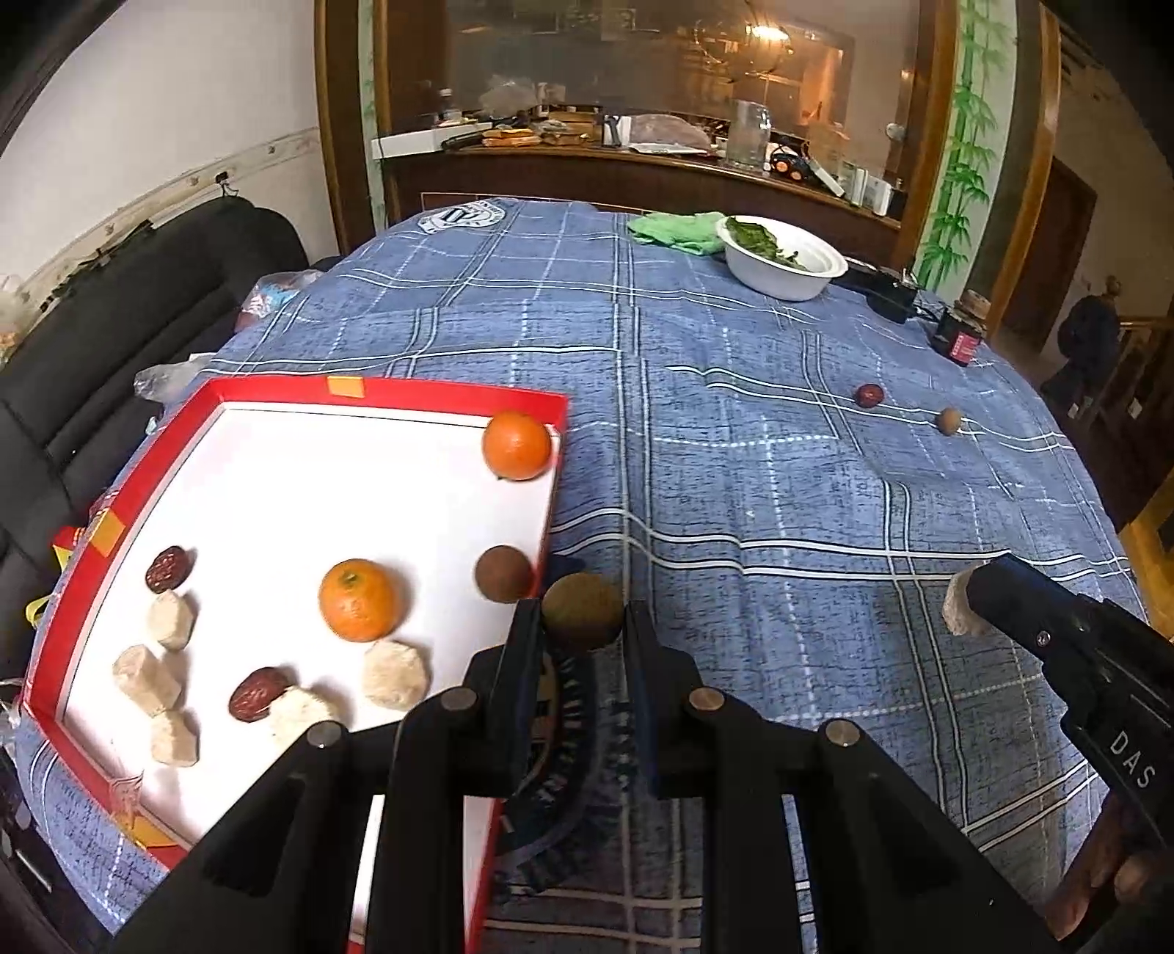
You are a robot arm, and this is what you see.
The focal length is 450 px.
Input: To grasp the orange @ 515,445, what opening width is needed? In mm, please.
Output: around 31 millimeters
Input: If you measured from the camera, would the tray or the green cloth be closer?
Output: the tray
Input: what depth is the orange @ 515,445 at
In mm, please.
Output: around 198 millimeters
Input: depth of the small tan round fruit @ 580,607
In mm, please.
Output: around 111 millimeters
Input: Give the 3D distance separating the green cloth @ 690,233 and the small tan round fruit @ 580,607. In mm, please.
Output: around 525 millimeters
